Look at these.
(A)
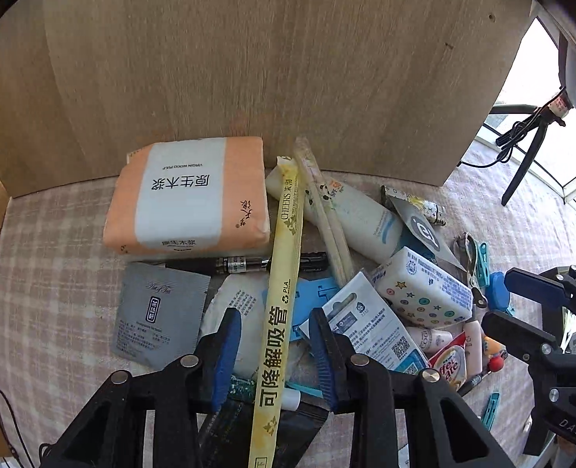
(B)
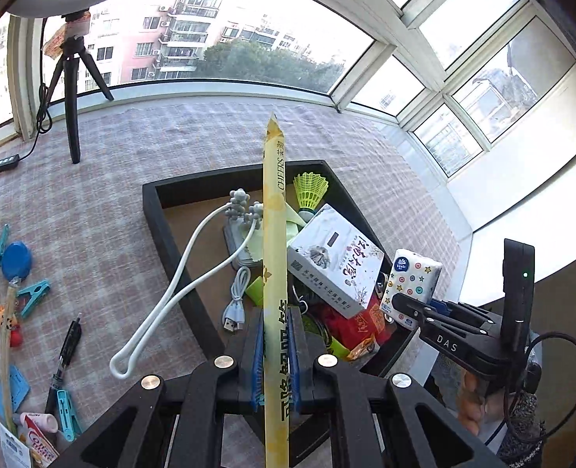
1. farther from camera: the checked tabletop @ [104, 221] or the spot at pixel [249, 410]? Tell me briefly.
The checked tabletop @ [104, 221] is more distant.
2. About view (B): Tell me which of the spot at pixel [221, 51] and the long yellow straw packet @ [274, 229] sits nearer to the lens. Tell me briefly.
The long yellow straw packet @ [274, 229] is closer to the camera.
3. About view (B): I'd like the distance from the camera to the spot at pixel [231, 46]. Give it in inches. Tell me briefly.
That's 15.6 inches.
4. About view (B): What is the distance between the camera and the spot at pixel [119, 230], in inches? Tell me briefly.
Estimated at 9.3 inches.
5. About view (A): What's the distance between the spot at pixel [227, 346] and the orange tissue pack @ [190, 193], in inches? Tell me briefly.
Somewhere around 3.5 inches.
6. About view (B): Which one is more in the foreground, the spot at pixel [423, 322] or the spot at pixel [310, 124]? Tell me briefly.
The spot at pixel [423, 322] is closest.
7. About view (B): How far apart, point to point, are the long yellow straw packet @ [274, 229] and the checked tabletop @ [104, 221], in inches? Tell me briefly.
About 9.6 inches, straight-line.
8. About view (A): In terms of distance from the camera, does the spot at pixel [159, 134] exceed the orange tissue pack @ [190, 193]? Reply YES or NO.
YES.
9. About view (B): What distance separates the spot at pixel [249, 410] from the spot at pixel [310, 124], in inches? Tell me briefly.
25.1 inches
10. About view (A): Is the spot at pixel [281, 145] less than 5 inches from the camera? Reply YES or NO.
NO.
